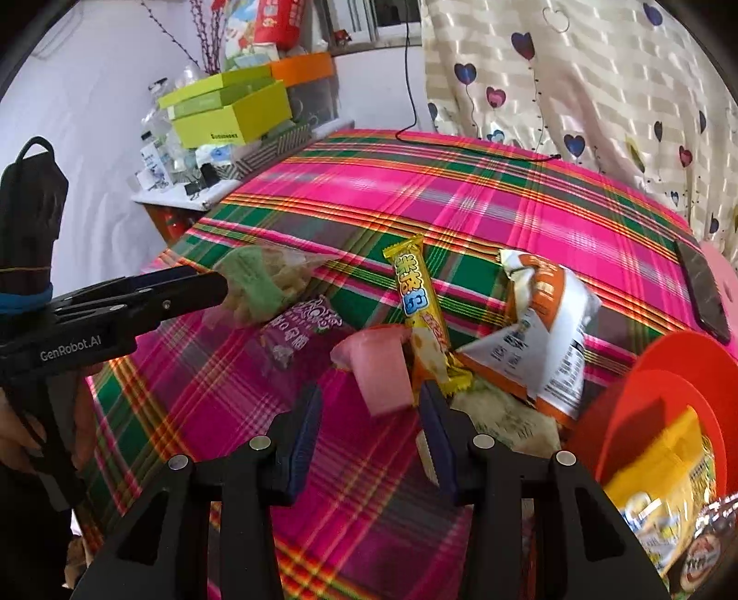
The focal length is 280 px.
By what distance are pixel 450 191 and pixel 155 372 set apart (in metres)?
0.364

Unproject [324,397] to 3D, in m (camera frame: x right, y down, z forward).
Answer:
(-0.027, 0.051, 0.169)

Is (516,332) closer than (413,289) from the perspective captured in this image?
Yes

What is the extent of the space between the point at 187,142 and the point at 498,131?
69.9 centimetres

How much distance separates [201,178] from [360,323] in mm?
502

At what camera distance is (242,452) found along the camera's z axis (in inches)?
2.68

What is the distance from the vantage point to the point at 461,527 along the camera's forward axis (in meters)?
0.109

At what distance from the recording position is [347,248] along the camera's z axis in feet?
0.843

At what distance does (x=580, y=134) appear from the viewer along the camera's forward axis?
13.41 inches

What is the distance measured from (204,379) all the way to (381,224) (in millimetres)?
214

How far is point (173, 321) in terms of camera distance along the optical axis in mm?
234

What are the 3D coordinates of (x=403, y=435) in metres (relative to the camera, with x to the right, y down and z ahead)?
(0.020, 0.068, 0.147)

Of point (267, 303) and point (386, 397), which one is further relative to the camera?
point (267, 303)

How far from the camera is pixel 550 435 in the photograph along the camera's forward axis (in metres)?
0.115

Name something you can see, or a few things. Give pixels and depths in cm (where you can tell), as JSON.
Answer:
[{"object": "purple packet", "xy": [295, 337], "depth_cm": 15.6}, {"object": "pink cup", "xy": [383, 374], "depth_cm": 14.3}, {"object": "yellow snack bar", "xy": [418, 314], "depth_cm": 17.1}, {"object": "red basket", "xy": [664, 369]}, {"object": "white-and-orange packet", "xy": [544, 333], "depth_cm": 12.4}, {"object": "dark phone", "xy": [704, 291]}]

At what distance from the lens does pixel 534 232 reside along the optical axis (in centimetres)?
24.0

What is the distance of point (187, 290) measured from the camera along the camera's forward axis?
124 millimetres

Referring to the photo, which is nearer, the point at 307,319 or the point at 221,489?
the point at 221,489
